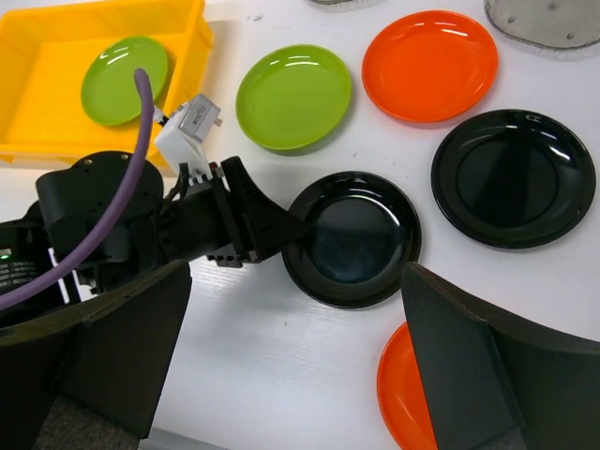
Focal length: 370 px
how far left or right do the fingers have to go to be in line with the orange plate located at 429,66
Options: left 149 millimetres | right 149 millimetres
right 149 millimetres
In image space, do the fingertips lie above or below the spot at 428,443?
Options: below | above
above
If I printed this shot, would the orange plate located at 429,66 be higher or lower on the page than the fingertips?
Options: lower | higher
higher
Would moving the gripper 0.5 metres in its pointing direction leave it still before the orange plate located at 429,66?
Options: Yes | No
No
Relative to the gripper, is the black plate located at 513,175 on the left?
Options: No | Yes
No
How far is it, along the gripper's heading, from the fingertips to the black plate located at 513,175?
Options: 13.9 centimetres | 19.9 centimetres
19.9 centimetres
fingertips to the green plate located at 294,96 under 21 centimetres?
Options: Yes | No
No
